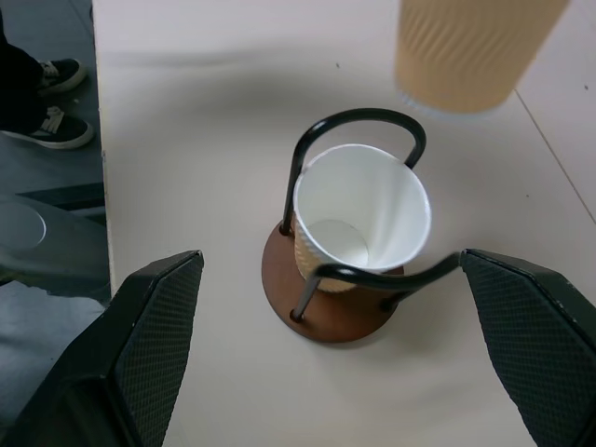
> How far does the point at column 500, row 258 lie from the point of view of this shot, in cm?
9.0 centimetres, roughly.
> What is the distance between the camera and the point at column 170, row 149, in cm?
Estimated at 31.3 centimetres.
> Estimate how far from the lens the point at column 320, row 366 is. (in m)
Approximately 0.254 metres.
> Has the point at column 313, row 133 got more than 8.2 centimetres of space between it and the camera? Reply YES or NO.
YES
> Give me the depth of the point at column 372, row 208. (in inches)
Maybe 9.9 inches.
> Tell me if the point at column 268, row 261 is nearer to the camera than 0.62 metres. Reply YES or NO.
YES
